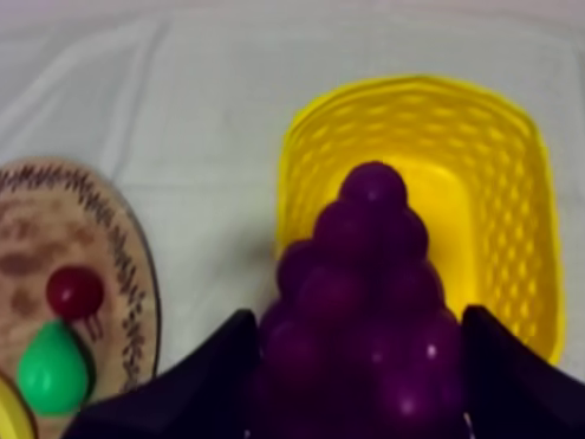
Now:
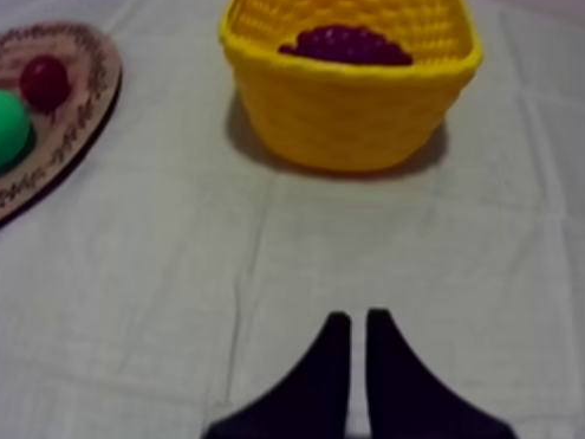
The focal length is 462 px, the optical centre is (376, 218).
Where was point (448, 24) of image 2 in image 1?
[532, 219]
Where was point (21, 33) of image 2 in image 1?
[13, 179]
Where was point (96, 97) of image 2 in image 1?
[137, 310]
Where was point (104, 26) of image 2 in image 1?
[104, 158]
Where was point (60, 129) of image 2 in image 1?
[116, 355]
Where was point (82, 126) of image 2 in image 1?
[139, 355]
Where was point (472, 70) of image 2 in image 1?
hidden
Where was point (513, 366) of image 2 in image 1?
out of view
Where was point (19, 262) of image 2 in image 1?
out of view
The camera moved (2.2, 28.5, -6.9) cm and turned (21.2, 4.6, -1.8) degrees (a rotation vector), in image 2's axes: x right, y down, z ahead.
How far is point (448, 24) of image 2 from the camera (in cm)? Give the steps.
In image 1: (532, 219)
Lens distortion: too large to triangulate
Depth ~ 36.9 cm
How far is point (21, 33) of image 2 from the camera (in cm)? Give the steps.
In image 1: (13, 179)
Lens distortion: too large to triangulate
Depth ~ 38.3 cm
